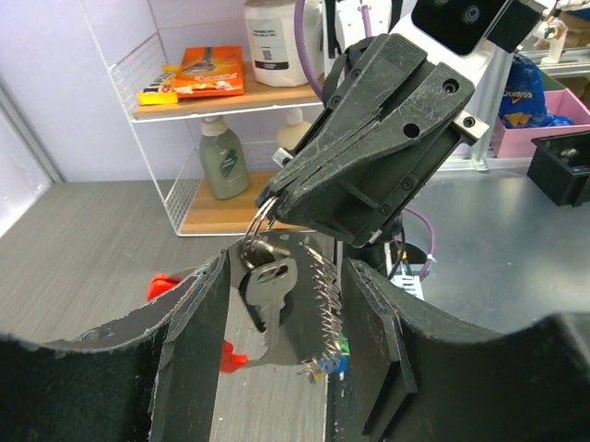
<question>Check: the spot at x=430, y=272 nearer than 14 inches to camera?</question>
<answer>no</answer>
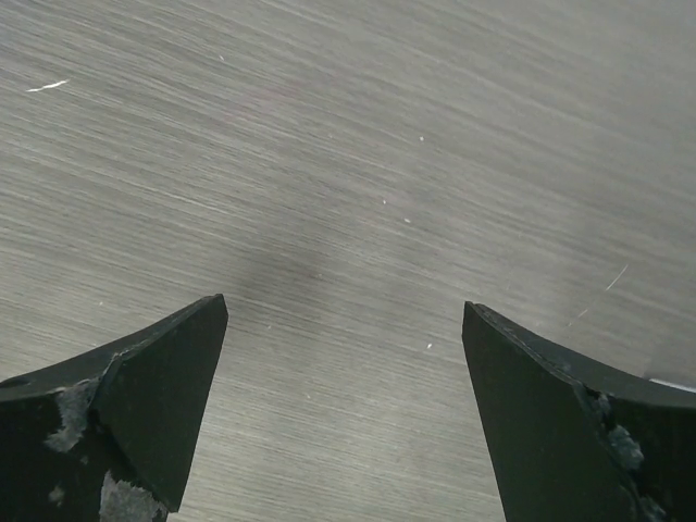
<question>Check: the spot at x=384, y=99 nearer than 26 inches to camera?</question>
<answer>yes</answer>
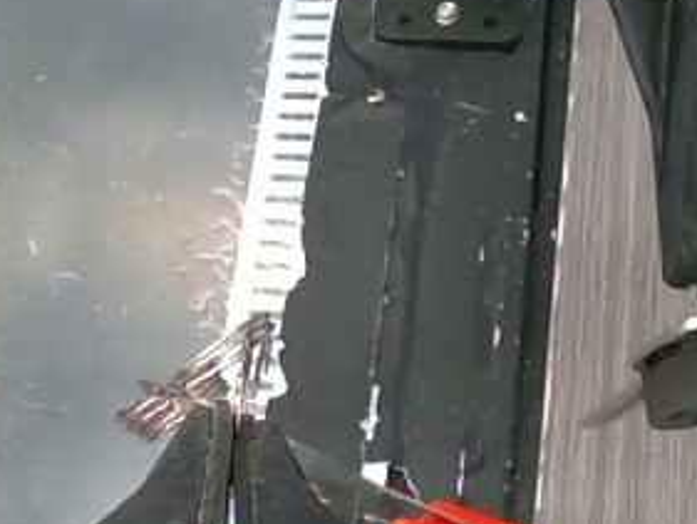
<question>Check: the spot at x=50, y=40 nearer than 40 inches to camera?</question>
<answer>yes</answer>
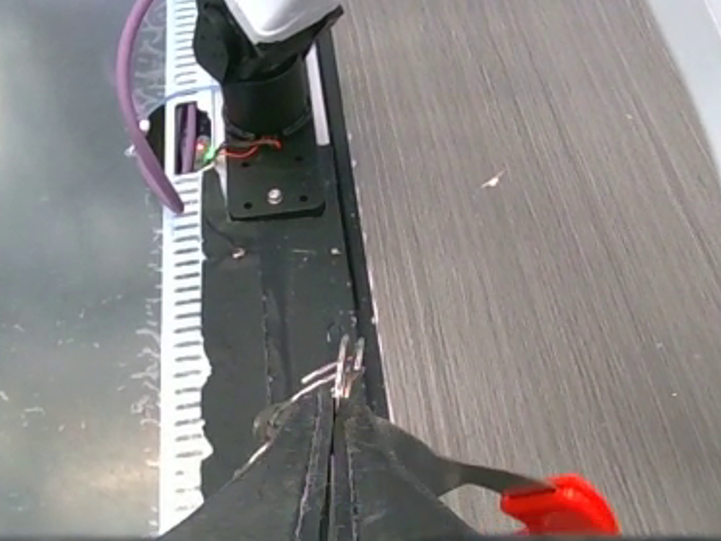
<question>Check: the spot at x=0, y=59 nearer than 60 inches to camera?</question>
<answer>yes</answer>
